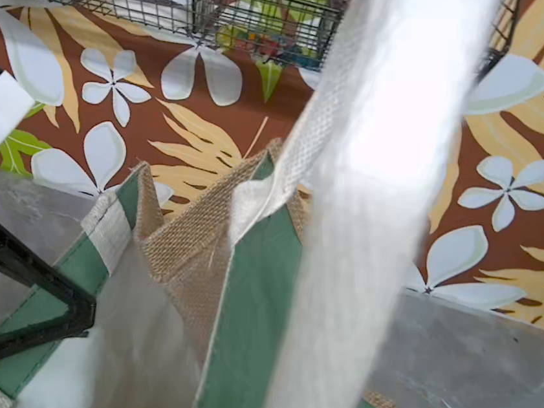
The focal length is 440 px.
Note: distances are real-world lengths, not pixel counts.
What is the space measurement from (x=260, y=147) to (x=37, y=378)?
438 mm

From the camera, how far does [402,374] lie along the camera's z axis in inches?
20.75

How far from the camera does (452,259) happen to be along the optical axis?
0.654 m

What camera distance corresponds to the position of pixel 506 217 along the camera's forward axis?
2.021 ft

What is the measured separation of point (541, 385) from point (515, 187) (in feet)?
0.734

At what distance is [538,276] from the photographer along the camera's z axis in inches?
25.87

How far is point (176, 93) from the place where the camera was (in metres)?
0.560

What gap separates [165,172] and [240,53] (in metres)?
0.189

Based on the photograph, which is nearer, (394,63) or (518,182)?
(394,63)

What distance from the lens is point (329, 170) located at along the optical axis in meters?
0.067

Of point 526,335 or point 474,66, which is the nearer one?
point 474,66

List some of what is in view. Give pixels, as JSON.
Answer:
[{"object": "white handle", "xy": [373, 189]}]

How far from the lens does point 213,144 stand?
591 millimetres

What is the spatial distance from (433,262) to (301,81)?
0.306 m

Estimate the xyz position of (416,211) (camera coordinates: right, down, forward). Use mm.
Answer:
(19, 1, 65)

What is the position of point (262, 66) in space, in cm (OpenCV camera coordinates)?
(-1.6, -15.1, 53.7)

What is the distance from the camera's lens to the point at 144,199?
0.882 feet

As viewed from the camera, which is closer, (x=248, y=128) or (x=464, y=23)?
(x=464, y=23)
